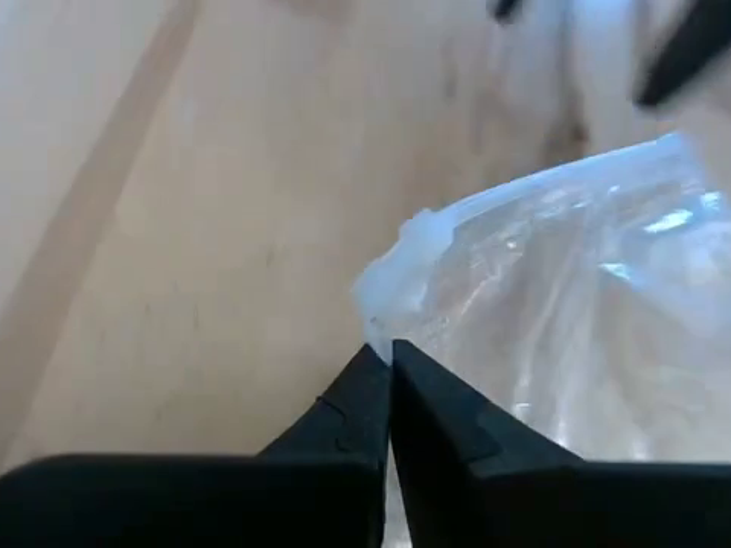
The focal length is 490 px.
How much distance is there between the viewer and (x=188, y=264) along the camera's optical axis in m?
0.117

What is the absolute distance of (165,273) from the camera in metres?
0.115

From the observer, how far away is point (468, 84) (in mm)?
162

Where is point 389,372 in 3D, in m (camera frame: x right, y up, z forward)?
(0.004, -0.017, 0.086)

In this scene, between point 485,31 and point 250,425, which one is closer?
point 250,425

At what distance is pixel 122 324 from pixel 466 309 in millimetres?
86

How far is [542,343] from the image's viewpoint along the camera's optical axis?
0.449 ft

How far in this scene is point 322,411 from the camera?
7.0cm

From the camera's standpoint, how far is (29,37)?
0.413ft

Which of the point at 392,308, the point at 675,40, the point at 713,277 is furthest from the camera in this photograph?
the point at 713,277

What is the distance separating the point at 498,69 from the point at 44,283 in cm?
15.0

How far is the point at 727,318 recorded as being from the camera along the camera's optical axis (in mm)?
160

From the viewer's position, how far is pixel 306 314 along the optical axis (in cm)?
12.2

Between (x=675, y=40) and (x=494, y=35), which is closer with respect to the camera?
(x=675, y=40)

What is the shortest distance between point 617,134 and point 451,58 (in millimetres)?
63

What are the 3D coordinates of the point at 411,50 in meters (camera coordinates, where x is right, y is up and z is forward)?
(0.015, 0.072, 0.161)

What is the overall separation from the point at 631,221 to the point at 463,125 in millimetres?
61
